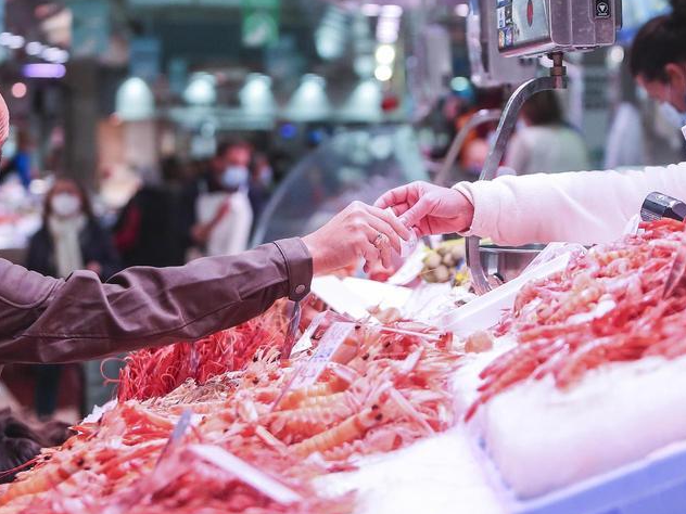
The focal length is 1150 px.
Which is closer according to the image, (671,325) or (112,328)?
(671,325)

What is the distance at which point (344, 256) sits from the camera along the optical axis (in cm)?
213

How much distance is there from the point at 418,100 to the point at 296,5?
17257mm

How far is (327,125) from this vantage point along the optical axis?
1268 inches

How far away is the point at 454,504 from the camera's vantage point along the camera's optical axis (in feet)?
4.77

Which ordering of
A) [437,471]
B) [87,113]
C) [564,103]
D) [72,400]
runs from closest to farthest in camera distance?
[437,471] < [72,400] < [564,103] < [87,113]

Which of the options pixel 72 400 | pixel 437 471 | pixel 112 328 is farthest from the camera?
pixel 72 400

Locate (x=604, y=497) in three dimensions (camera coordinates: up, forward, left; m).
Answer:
(-0.27, 1.28, -0.29)

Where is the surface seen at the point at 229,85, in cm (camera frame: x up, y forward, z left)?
(460, 3074, 303)

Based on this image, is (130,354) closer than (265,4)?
Yes

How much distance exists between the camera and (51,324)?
197 cm

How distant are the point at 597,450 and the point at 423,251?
2426mm

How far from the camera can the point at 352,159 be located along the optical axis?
747 cm

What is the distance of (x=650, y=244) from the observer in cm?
197

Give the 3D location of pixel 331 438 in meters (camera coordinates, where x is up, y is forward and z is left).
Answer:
(-0.27, 1.76, 0.02)

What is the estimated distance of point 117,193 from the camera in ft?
66.1

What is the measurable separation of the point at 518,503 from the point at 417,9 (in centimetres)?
1402

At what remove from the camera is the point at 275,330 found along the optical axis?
8.57 ft

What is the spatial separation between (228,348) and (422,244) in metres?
1.47

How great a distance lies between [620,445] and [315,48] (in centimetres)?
3036

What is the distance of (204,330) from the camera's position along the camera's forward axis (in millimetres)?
2037

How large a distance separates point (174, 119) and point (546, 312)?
2897 cm
